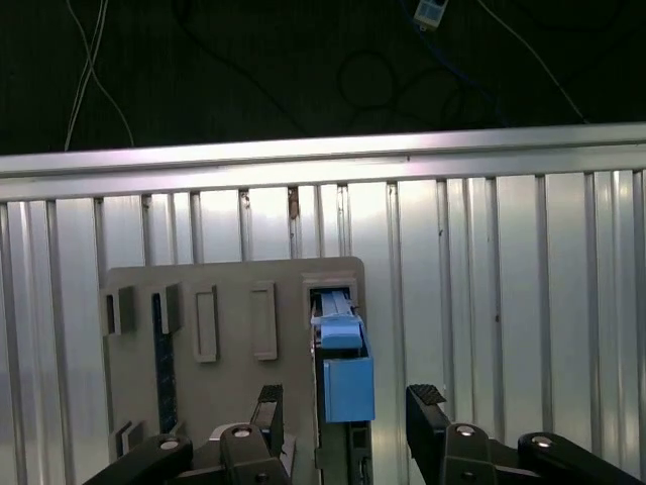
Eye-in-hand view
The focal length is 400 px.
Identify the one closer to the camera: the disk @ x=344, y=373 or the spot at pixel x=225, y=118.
The disk @ x=344, y=373 is in front.
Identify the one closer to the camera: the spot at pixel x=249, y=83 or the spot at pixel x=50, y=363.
The spot at pixel x=50, y=363 is in front.
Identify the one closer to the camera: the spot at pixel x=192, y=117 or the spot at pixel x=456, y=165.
The spot at pixel x=456, y=165 is in front.
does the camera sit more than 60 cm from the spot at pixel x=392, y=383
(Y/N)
N.
